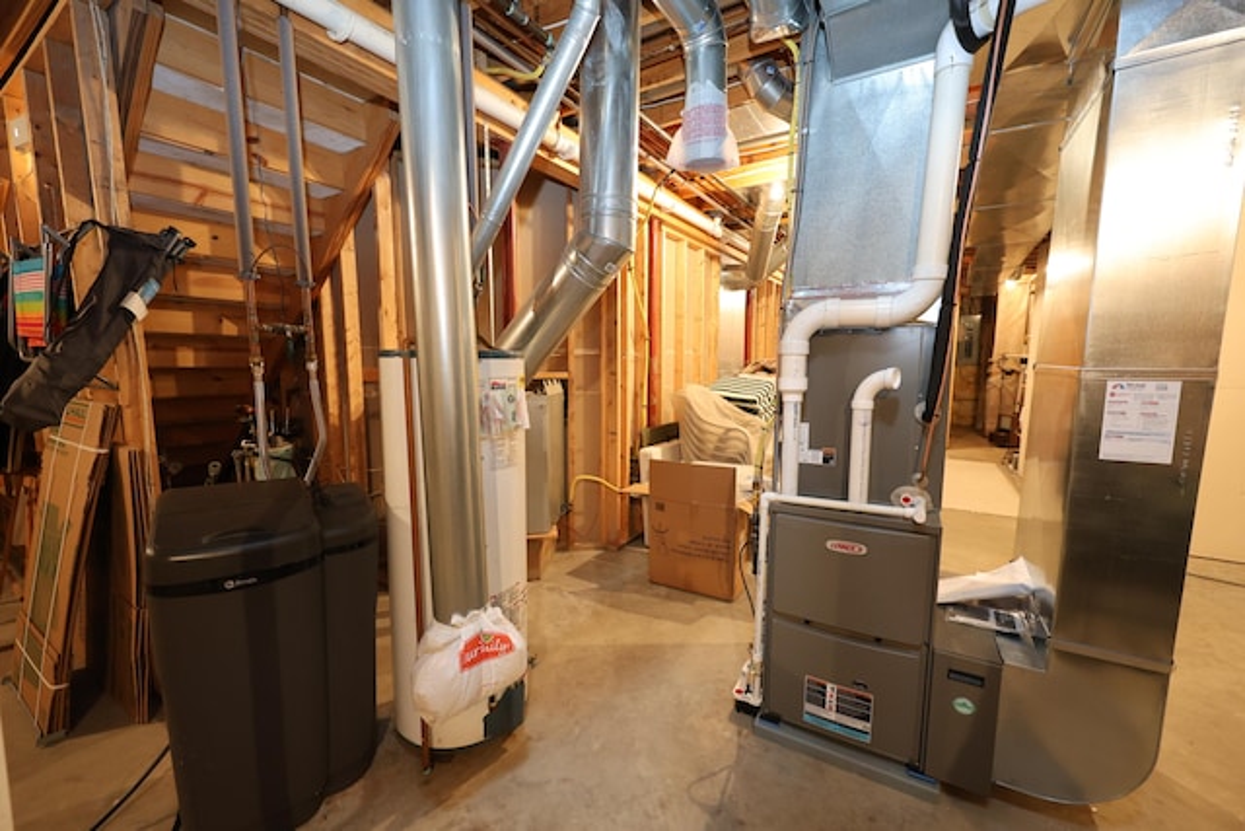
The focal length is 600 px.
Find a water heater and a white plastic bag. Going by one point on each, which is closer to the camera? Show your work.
Water heater: pixel (497, 530), depth ≈ 206.0 cm
White plastic bag: pixel (465, 662), depth ≈ 161.6 cm
Depths: 161.6 < 206.0
Closer: white plastic bag
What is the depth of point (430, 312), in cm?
164.3
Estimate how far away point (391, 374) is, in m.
1.878
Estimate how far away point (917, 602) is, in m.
1.863
